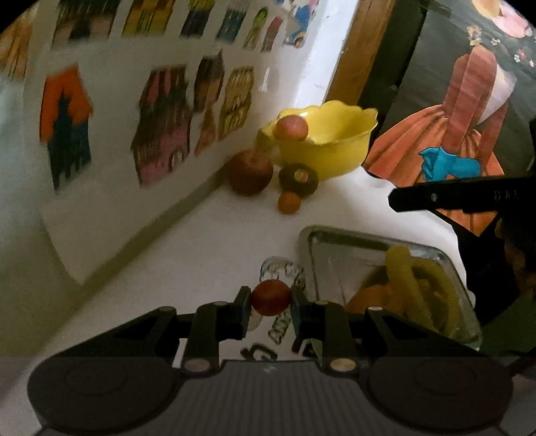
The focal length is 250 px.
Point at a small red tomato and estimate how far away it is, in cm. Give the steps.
Location: (270, 297)
Edge pixels: (258, 284), (284, 310)
Span in the image = √((284 − 258)² + (310 − 284)²) = 37 px
Actual span ≈ 2.2 cm
Distance from the camera = focal length × actual span ÷ span in the image = 250 × 2.2 ÷ 37 = 14.9 cm
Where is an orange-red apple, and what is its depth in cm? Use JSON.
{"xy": [368, 298], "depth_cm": 22.5}
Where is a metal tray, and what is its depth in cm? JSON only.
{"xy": [335, 248], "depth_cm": 34.3}
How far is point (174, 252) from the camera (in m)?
0.265
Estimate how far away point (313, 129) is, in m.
0.511
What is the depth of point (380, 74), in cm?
60.4
